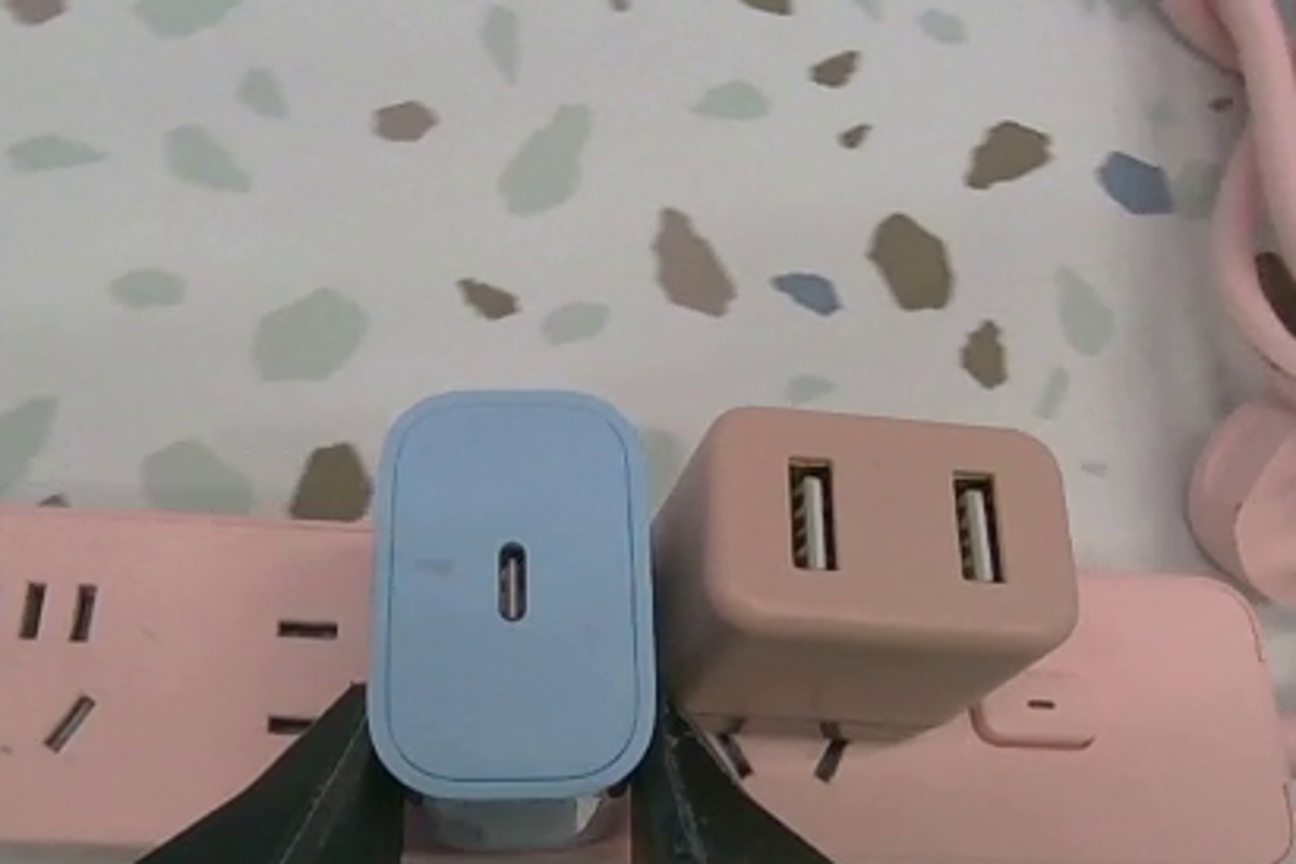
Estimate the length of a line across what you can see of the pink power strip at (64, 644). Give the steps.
Physical size ≈ 4.3 cm
Edges: (56, 842), (70, 508)
Size in pixels = √((70 − 56)² + (842 − 508)²) = 334 px
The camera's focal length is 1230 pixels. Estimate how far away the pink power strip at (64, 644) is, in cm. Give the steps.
Distance from the camera = focal length × physical size ÷ size in pixels = 1230 × 4.3 ÷ 334 = 15.8 cm
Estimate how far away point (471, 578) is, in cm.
12.0
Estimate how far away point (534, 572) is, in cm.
12.1
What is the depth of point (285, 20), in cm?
21.3
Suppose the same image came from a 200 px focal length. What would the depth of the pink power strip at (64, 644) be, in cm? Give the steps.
Distance from the camera = focal length × physical size ÷ size in pixels = 200 × 4.3 ÷ 334 = 2.6 cm
